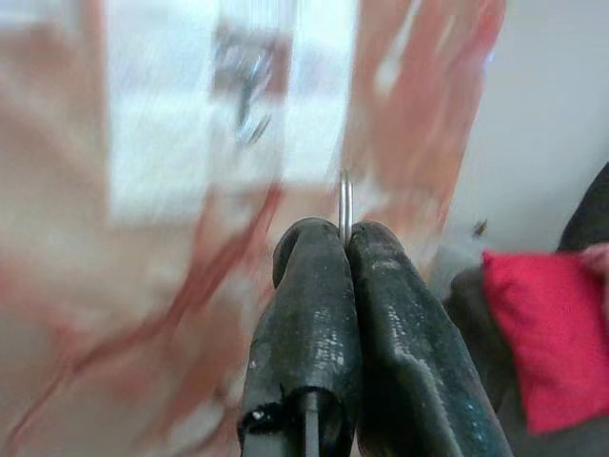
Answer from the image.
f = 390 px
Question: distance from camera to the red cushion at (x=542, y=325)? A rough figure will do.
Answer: 67 centimetres

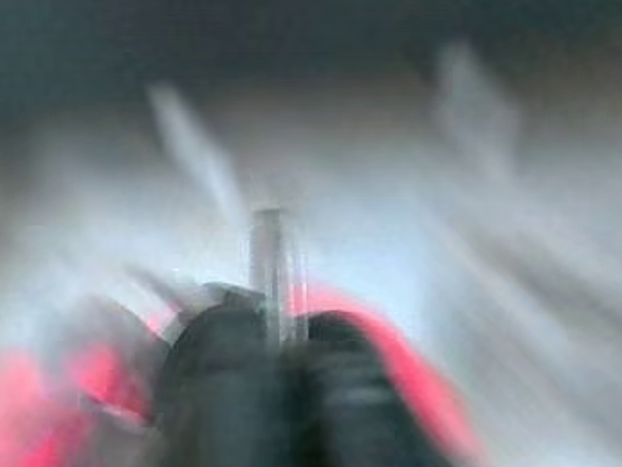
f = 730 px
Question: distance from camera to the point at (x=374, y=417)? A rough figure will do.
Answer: 7 centimetres

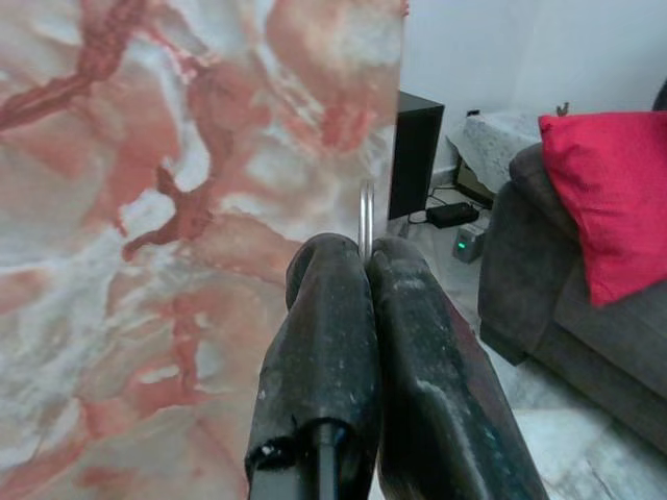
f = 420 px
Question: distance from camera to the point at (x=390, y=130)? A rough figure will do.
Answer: 30 centimetres

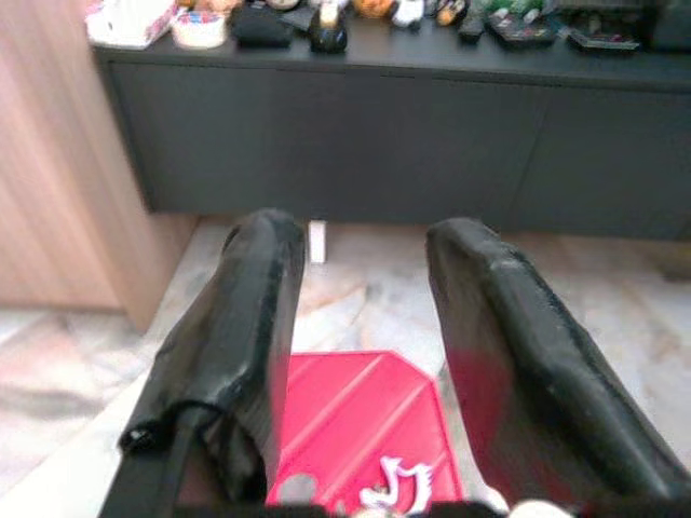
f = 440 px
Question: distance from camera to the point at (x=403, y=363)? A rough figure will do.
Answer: 42 centimetres

